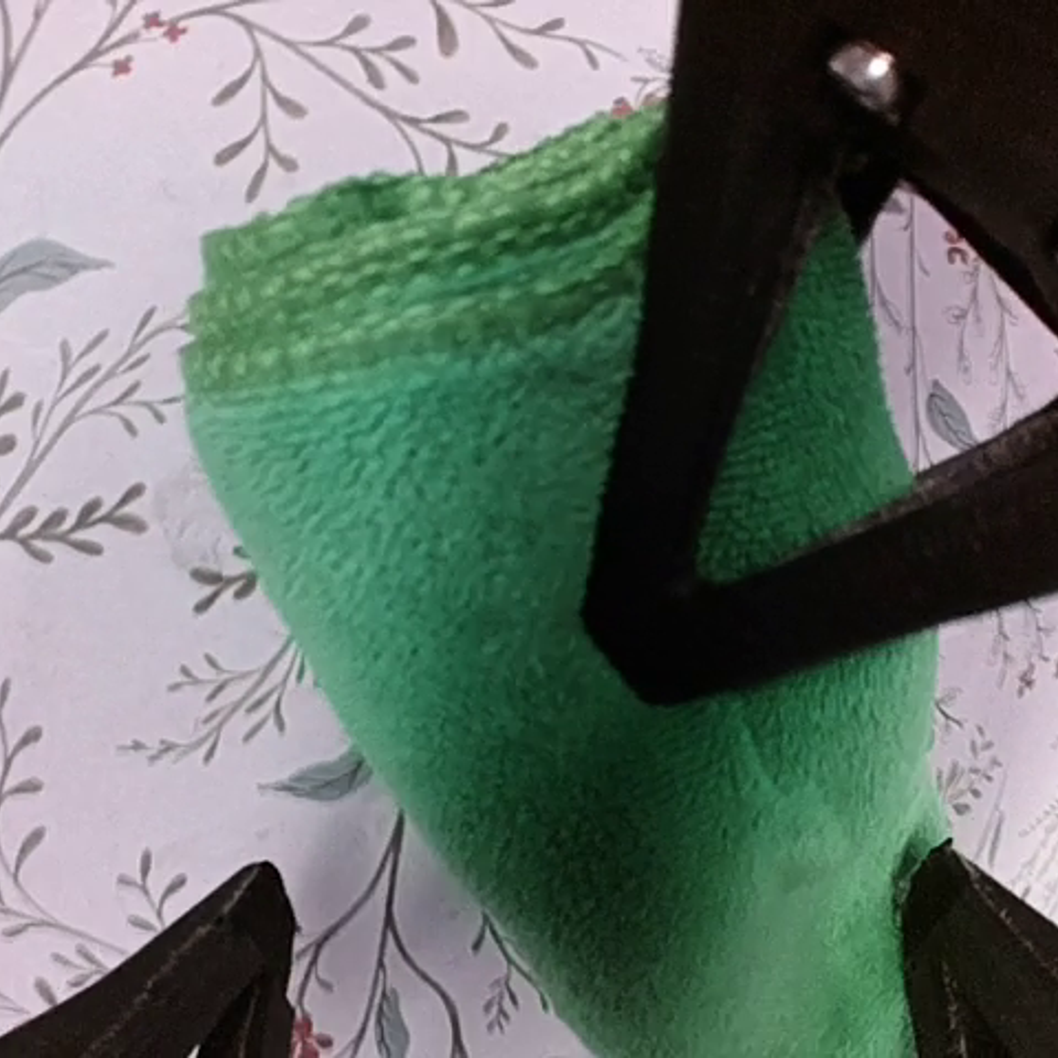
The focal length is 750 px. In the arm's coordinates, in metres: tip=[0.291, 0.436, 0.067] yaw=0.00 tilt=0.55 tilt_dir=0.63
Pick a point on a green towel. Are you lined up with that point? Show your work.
Green towel: pixel (406, 362)
Going straight down, the gripper lands at: (599, 907)
Error right in the image ≈ -0.025 m
Error up in the image ≈ 0.070 m
Image right, in the arm's axes = (cos(yaw), sin(yaw)) = (cos(0.00), sin(0.00)) = (1.000, 0.000)
Image up, in the arm's axes = (-sin(yaw), cos(yaw)) = (0.000, 1.000)
Move = error right × image right + error up × image up = -0.025 × (1.000, 0.000) + 0.070 × (0.000, 1.000) = (-0.025, 0.070) m
Goal = tip + move = (0.291, 0.436) + (-0.025, 0.070) = (0.266, 0.506) m
Length of the move = √((-0.025)² + 0.070²) = 0.074 m
Lined up (within 0.02 m)? 0.074 ≥ 0.02, so no
